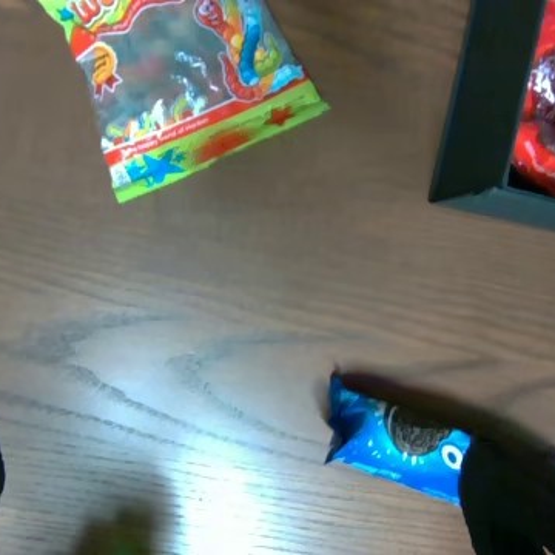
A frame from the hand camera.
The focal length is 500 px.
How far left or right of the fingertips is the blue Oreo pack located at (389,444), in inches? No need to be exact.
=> Right: 4 in.
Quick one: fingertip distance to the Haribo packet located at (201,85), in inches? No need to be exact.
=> Approximately 10 in.
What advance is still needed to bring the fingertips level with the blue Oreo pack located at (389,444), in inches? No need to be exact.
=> Approximately 6 in.
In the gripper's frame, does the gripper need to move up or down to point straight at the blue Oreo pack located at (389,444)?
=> Down.
